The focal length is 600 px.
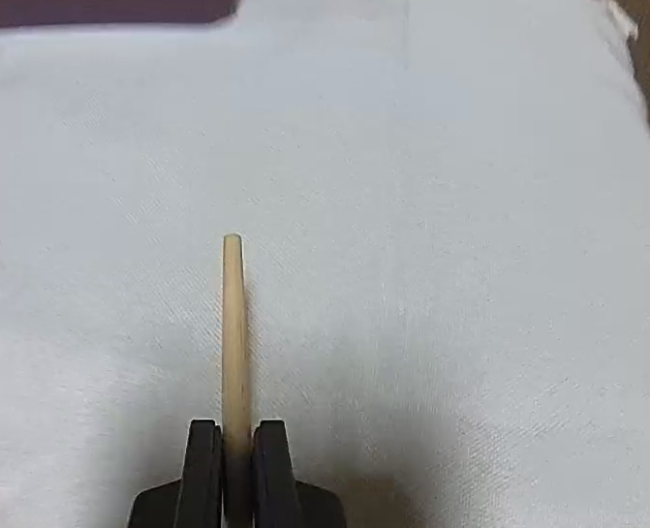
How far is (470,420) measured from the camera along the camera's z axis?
0.528ft

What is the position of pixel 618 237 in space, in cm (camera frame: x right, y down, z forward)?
(11.0, -1.0, 20.4)

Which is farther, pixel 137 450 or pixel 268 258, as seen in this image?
pixel 268 258

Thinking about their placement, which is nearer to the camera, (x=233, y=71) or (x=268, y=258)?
(x=268, y=258)

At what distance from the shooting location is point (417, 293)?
0.184 metres

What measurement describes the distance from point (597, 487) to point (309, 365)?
0.092 metres

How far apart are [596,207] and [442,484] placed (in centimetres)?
12.3

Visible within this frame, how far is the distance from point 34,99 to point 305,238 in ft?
0.457

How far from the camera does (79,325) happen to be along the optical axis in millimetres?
169

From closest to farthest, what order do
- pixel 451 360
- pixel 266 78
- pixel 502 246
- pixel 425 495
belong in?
pixel 425 495, pixel 451 360, pixel 502 246, pixel 266 78

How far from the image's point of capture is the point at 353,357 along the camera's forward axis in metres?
0.170

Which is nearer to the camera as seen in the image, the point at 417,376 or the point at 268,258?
the point at 417,376

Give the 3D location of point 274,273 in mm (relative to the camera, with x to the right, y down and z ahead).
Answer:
(-16, 3, 185)

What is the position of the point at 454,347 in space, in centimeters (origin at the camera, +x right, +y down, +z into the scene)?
(3.9, 2.4, 17.4)

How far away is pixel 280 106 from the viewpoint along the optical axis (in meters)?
0.232

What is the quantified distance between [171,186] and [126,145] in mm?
30

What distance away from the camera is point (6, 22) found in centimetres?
26.4

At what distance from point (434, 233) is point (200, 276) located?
78 millimetres

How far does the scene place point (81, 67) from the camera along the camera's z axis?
24.5 centimetres

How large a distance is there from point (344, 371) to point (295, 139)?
0.312 ft

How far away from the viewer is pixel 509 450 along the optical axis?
156 mm

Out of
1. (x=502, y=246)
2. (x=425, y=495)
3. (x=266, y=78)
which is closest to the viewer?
(x=425, y=495)

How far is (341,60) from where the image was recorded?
0.827 feet
